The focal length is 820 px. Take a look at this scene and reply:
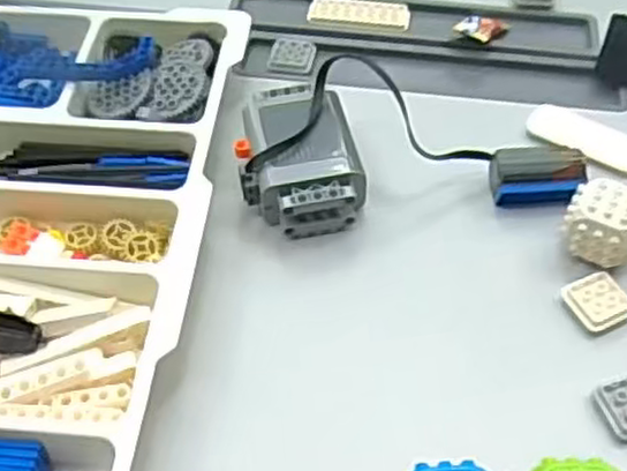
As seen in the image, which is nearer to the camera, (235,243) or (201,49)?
(235,243)

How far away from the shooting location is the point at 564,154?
433 millimetres

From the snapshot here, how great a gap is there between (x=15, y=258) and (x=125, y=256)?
2.03 inches

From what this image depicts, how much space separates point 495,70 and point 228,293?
0.231 m

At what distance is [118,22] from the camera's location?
1.620 ft

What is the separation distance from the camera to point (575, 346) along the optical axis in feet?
1.249

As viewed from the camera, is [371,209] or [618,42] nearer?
[371,209]

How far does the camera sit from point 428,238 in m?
0.427

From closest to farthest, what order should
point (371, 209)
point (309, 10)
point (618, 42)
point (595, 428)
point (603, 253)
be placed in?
point (595, 428) < point (603, 253) < point (371, 209) < point (618, 42) < point (309, 10)

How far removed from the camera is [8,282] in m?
0.388

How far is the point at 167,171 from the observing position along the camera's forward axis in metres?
0.429

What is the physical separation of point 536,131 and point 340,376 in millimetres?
193

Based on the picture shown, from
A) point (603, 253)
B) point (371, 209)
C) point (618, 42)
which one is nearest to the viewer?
point (603, 253)

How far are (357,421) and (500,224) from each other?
136 mm

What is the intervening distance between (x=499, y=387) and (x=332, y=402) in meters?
0.076

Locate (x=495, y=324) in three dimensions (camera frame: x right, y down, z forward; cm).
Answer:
(8.7, 4.3, 39.0)

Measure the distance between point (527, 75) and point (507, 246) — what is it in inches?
5.55

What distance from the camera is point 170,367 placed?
0.378 meters

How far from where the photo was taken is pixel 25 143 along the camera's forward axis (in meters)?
0.449

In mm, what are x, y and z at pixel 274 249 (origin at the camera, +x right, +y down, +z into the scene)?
(-20, 7, 424)

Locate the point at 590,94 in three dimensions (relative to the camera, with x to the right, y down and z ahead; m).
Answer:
(0.167, -0.085, 0.491)

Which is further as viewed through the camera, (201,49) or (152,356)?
(201,49)

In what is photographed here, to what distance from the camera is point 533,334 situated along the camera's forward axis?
1.263 feet
